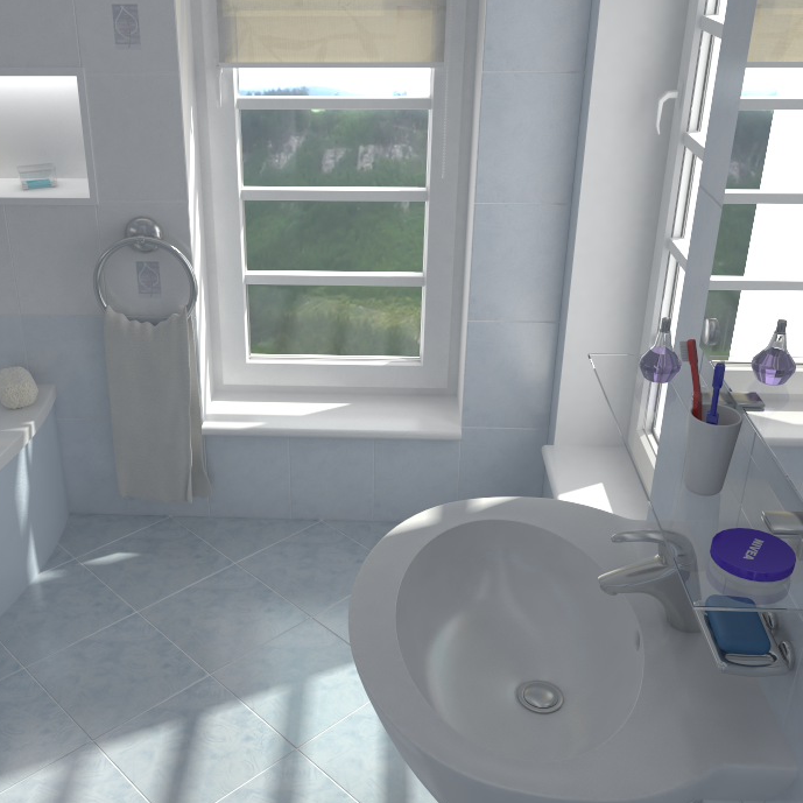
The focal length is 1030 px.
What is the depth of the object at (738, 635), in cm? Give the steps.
Edges: (705, 612), (769, 651)
Actual span: about 9.0 cm
Apparent span = sqrt((769 - 705)^2 + (651 - 612)^2) = 75 px
Distance from the camera = focal length * actual span / apparent span = 1030 * 9.0 / 75 = 123.6 cm
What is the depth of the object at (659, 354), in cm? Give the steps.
Edges: (670, 318), (641, 372)
Actual span: about 8.8 cm
Apparent span = sqrt((670 - 641)^2 + (372 - 318)^2) = 61 px
Distance from the camera = focal length * actual span / apparent span = 1030 * 8.8 / 61 = 148.6 cm
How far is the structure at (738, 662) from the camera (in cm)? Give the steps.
Edges: (694, 608), (793, 669)
Actual span: about 14.0 cm
Apparent span = sqrt((793 - 694)^2 + (669 - 608)^2) = 116 px
Distance from the camera = focal length * actual span / apparent span = 1030 * 14.0 / 116 = 124.3 cm
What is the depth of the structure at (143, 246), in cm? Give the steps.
Edges: (93, 283), (198, 283)
Actual span: about 28.7 cm
Apparent span = 198 - 93 = 105 px
Distance from the camera = focal length * actual span / apparent span = 1030 * 28.7 / 105 = 281.5 cm
